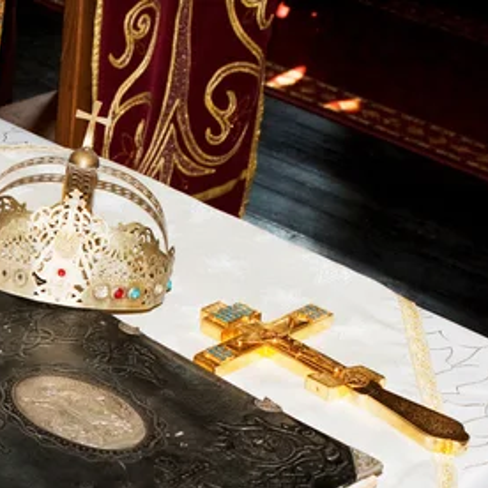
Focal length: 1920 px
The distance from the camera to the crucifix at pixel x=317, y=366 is 144 cm.
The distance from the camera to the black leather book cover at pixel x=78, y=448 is 128 cm.
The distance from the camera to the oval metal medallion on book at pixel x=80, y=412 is 132 cm.
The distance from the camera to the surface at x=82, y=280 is 144 cm.
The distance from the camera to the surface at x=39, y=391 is 134 cm.
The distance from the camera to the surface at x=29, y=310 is 144 cm.
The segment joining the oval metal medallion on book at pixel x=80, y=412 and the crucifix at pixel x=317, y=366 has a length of 22 cm.
